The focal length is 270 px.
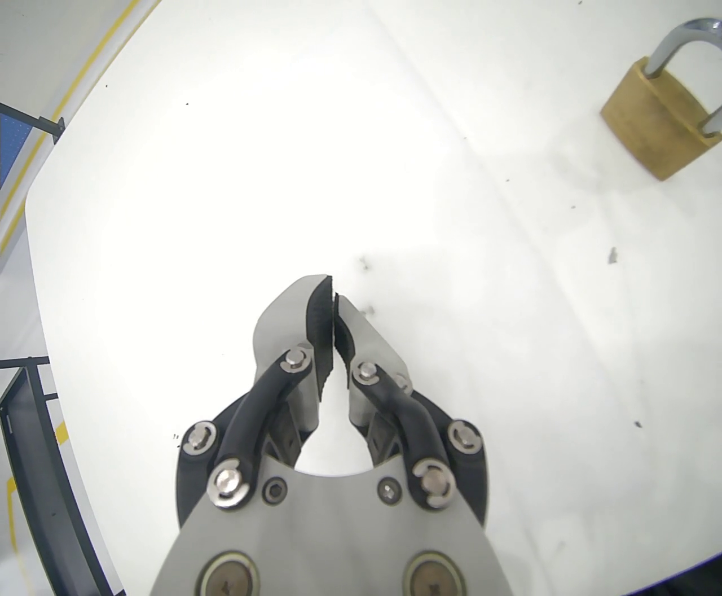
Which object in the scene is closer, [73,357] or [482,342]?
[482,342]

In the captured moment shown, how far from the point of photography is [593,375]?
0.118 meters

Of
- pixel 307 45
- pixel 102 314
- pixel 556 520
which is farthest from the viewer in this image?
pixel 102 314

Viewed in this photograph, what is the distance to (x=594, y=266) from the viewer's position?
0.394ft

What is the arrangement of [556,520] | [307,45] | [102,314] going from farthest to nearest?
[102,314] > [307,45] > [556,520]

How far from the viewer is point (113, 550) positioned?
23.5cm

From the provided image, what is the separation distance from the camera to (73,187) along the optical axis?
0.949 ft

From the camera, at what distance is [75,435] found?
10.18 inches

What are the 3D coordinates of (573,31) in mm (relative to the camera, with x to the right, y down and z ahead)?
(124, -144, 125)

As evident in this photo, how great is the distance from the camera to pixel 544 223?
128mm

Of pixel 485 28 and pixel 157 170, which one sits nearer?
pixel 485 28

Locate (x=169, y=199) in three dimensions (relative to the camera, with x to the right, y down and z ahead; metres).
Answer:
(-0.145, -0.086, 0.222)

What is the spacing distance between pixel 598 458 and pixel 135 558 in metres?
0.367

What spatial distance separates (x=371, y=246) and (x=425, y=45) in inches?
4.97

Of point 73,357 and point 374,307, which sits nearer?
point 374,307

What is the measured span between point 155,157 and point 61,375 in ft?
0.834

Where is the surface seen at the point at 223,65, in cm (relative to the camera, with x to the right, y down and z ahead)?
(-9.7, -19.4, 21.0)

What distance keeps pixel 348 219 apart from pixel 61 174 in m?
0.391

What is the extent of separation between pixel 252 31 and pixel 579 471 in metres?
0.358

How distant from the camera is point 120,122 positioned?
0.854 ft

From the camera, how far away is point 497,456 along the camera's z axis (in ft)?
0.425

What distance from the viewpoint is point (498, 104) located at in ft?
0.451

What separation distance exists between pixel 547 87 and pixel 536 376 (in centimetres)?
14.8
